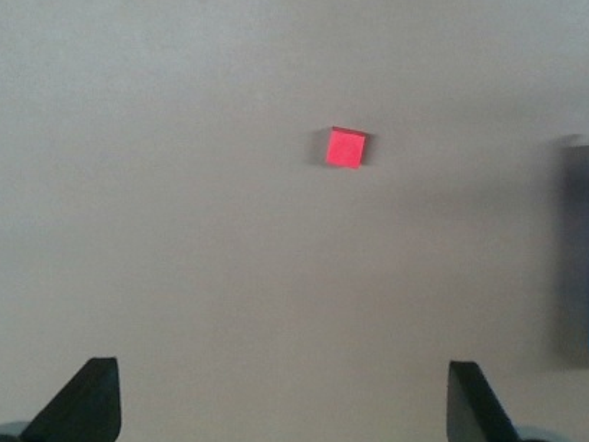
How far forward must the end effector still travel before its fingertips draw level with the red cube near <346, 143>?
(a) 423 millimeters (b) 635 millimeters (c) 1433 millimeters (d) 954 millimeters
(a)
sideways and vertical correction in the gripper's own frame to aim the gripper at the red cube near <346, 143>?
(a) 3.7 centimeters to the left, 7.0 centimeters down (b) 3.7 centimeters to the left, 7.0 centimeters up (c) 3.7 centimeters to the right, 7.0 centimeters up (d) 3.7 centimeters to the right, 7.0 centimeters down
(c)
